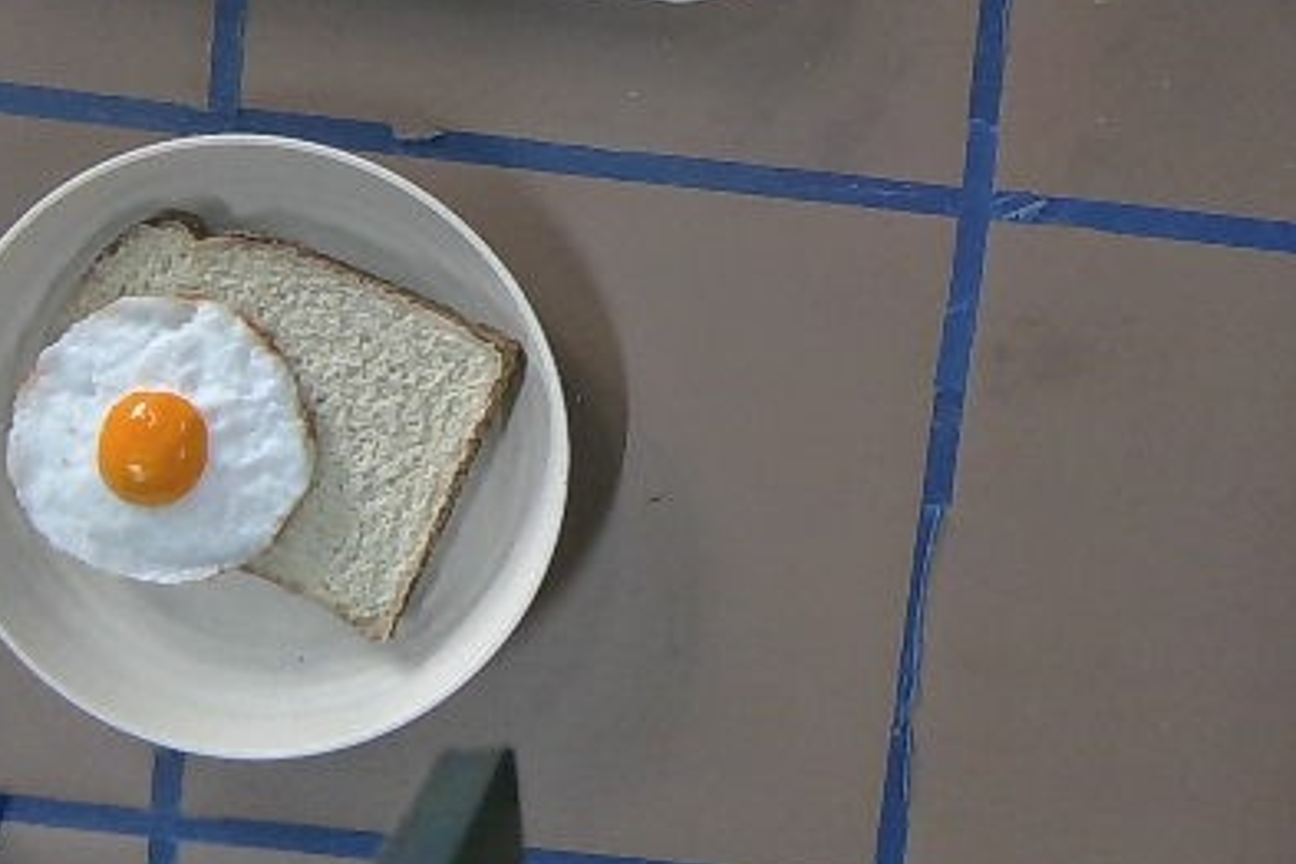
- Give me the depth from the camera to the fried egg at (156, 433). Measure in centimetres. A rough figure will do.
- Around 47 centimetres.
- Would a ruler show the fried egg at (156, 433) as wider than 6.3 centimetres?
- yes
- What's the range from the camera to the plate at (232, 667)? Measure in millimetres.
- It's roughly 508 millimetres from the lens.
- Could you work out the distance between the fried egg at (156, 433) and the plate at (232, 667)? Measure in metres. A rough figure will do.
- Straight line: 0.09 metres.
